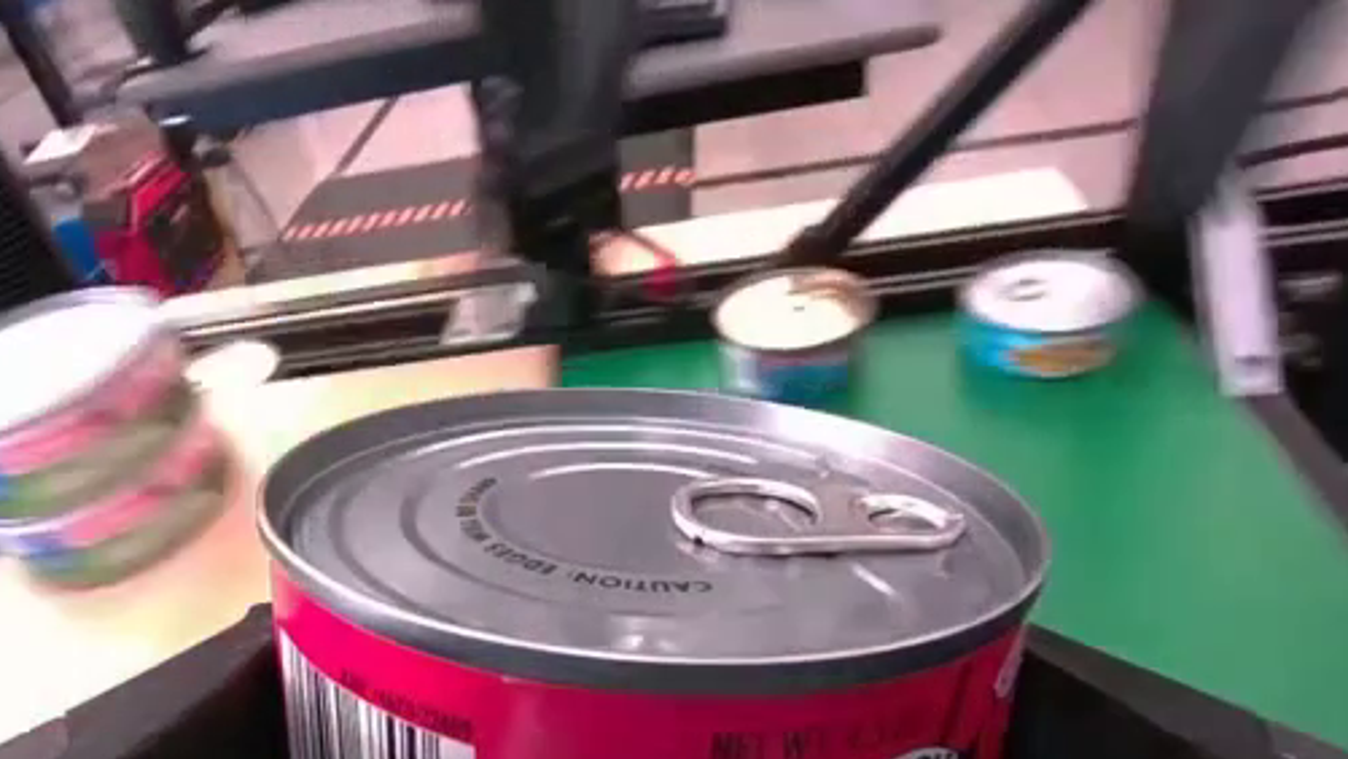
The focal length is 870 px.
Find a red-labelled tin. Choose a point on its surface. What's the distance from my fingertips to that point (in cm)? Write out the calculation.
Where the fingertips would meet: pixel (634, 645), depth ≈ 11.0 cm
Red-labelled tin: pixel (655, 687), depth ≈ 6.5 cm
Ahead = object depth − fingertip depth = 6.5 − 11.0 = -4.5 cm
Right of the fingertips ≈ -0.3 cm
Down from the fingertips ≈ -0.5 cm
Total distance = √(ahead² + right² + down²) = √((-4.5)² + (-0.3)² + (-0.5)²) = 4.5 cm
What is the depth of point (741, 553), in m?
0.09
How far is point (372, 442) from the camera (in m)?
0.11
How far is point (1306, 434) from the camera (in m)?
0.41
